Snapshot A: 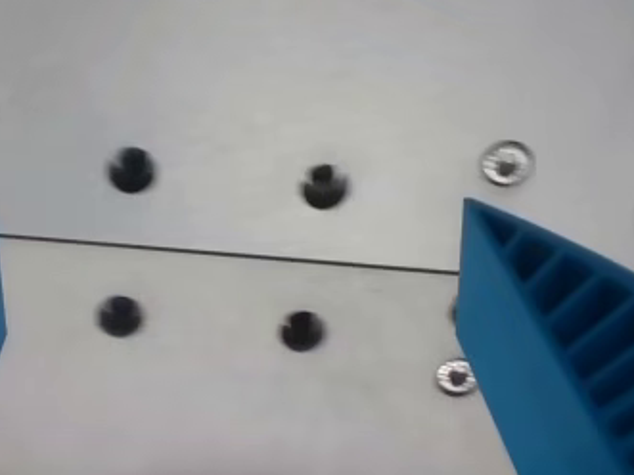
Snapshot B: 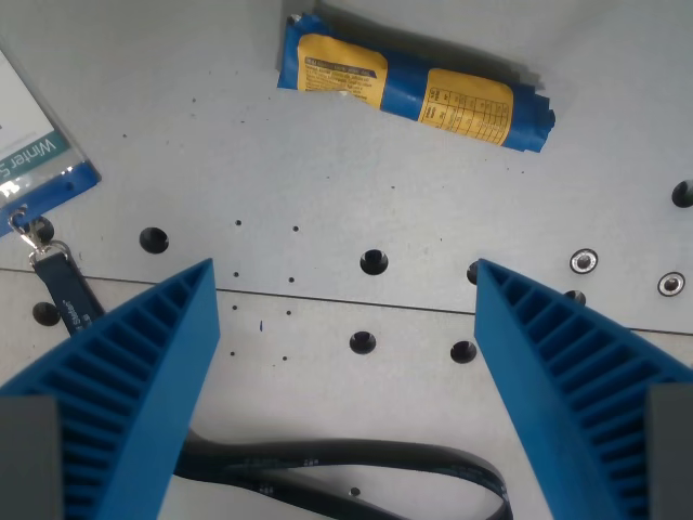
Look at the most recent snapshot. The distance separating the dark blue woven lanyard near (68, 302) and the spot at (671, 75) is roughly 39.8 cm.
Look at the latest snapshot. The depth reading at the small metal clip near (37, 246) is 42.2 cm.
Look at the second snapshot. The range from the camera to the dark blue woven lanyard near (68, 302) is 43.5 cm.
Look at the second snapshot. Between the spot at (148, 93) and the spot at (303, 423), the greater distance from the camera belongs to the spot at (303, 423).
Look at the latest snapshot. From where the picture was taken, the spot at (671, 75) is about 38.0 cm away.
